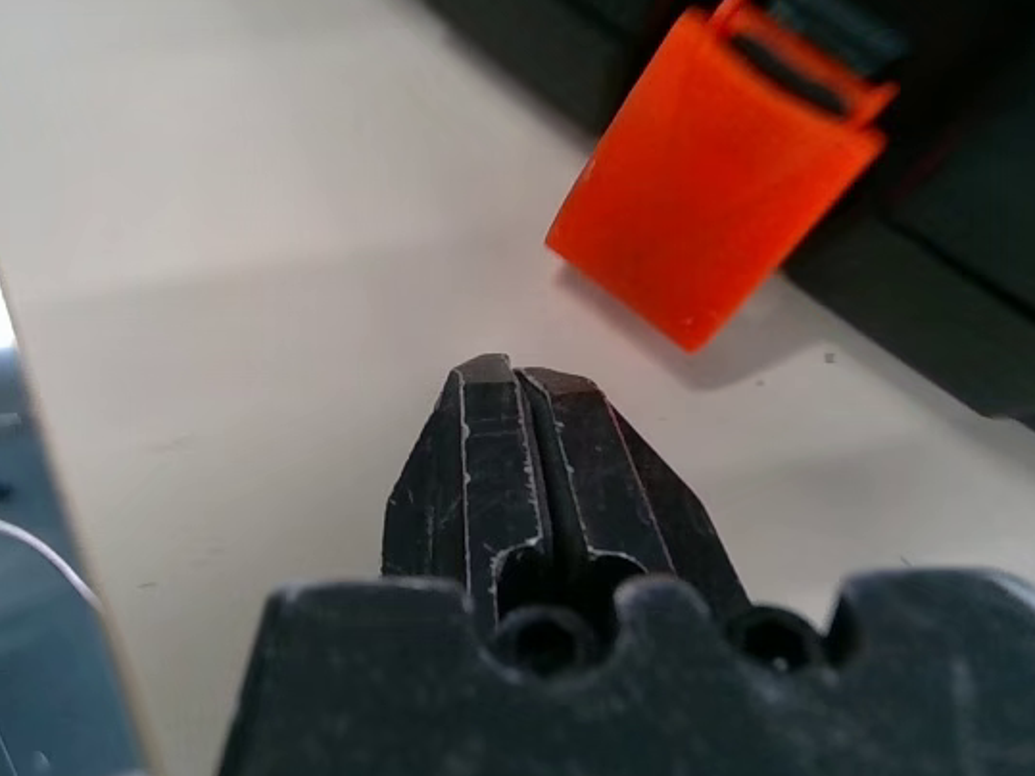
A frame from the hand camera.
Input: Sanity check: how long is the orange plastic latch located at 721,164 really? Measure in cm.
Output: 3.9 cm.
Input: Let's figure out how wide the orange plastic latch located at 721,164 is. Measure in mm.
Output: 28 mm.
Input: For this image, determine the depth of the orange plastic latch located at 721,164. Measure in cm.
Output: 9.4 cm.
